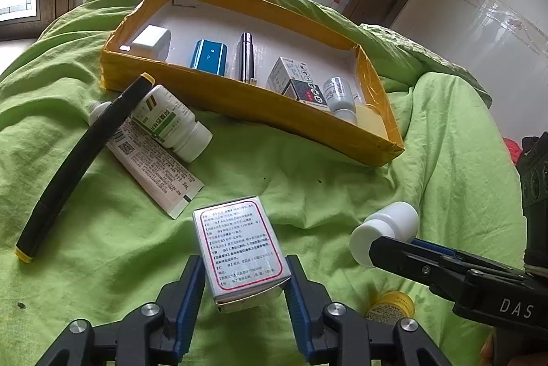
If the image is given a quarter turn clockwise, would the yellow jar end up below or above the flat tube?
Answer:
below
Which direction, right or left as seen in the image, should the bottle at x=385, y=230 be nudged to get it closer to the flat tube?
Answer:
left
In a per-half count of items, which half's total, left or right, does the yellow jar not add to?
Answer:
left
